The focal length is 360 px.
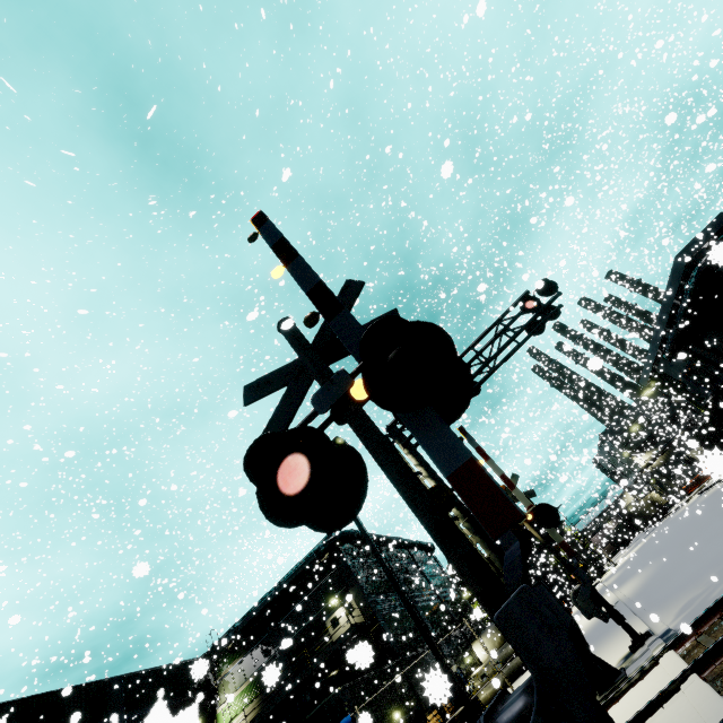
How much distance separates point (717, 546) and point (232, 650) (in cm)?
3369

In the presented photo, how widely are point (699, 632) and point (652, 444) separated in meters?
73.9

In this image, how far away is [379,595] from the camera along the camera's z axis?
96.6 ft

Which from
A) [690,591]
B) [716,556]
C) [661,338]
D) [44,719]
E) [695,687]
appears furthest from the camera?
[661,338]

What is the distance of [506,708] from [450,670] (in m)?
10.4

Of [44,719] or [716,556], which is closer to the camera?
[716,556]

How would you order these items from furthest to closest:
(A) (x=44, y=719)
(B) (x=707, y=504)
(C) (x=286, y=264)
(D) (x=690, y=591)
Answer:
(B) (x=707, y=504), (A) (x=44, y=719), (D) (x=690, y=591), (C) (x=286, y=264)

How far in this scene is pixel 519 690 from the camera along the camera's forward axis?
73.7 inches

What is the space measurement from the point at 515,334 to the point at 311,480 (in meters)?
11.8

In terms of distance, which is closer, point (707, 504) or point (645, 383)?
point (707, 504)

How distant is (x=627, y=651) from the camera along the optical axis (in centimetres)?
979

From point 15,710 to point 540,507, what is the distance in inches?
1256

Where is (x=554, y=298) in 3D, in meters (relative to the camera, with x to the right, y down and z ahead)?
(6.74, -2.20, 12.66)

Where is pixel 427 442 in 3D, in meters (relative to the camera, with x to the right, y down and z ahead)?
(0.48, 0.58, 2.61)

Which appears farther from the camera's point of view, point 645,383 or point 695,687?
point 645,383

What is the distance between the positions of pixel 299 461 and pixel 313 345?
1407 mm

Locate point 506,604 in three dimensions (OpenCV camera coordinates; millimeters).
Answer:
(687, 1153, 1712)

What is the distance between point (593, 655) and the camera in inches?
342

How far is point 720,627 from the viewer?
7.04 m

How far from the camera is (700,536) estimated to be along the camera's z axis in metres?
18.6

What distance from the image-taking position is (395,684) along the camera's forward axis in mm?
22703

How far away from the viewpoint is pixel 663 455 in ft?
208

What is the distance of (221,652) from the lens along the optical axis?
102 feet
